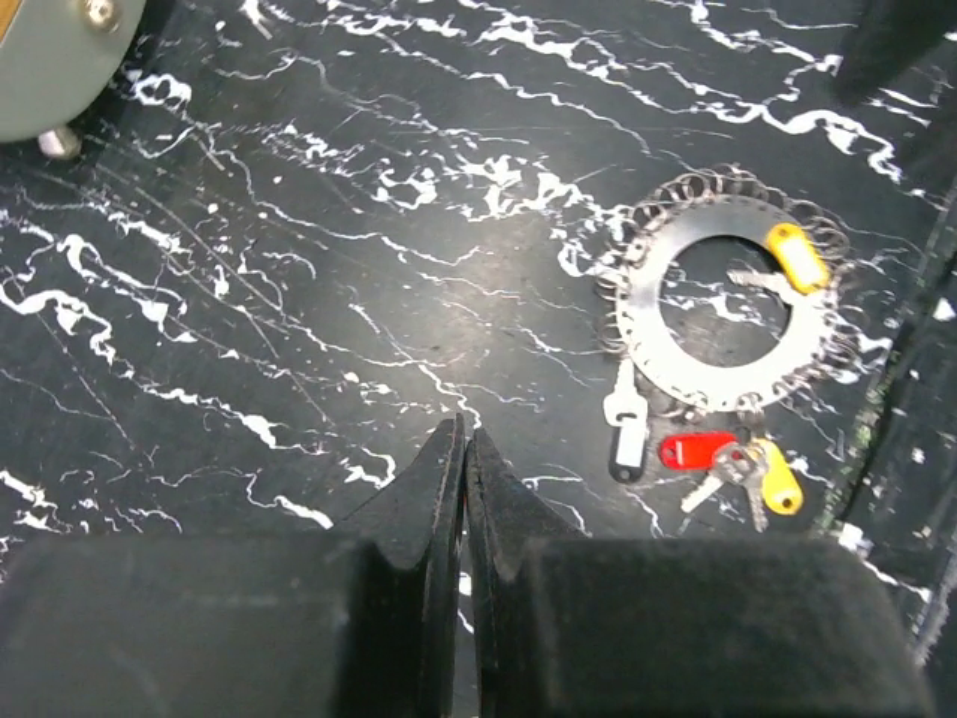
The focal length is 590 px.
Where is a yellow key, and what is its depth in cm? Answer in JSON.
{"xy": [805, 269], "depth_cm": 36.4}
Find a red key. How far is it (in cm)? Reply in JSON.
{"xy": [690, 452], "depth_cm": 36.5}
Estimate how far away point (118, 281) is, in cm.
39.8
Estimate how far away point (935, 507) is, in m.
0.361
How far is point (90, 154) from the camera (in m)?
0.410
